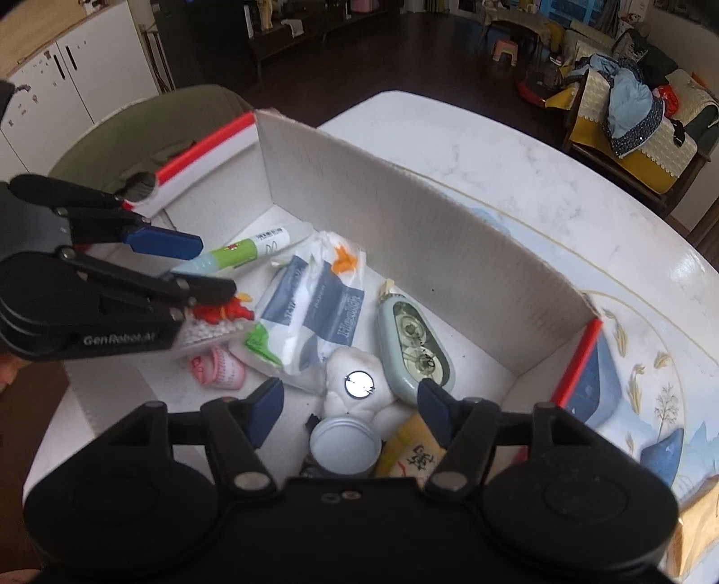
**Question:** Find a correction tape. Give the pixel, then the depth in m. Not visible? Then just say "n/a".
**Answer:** x=416, y=342, 0.223 m

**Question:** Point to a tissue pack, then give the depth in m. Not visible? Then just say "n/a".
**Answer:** x=309, y=314, 0.221 m

